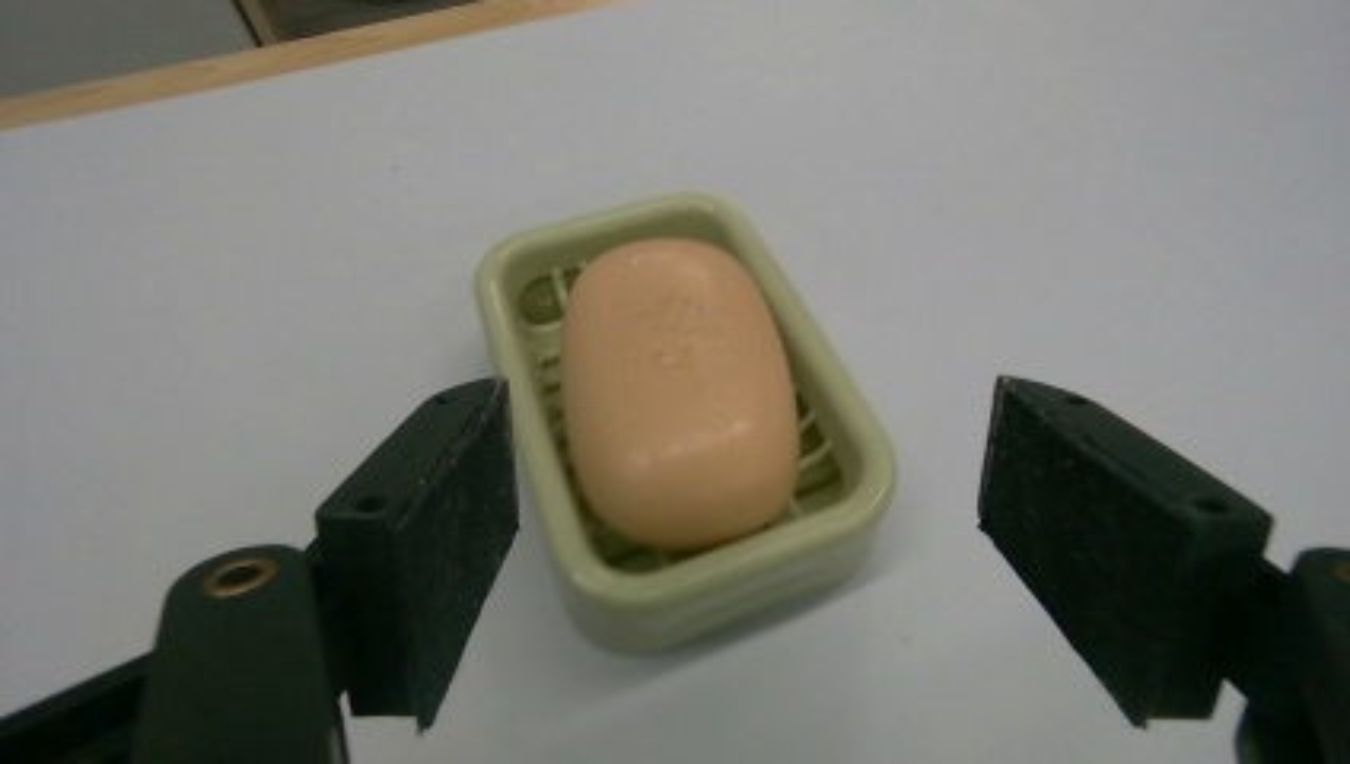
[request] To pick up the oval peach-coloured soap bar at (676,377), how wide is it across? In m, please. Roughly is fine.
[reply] 0.06
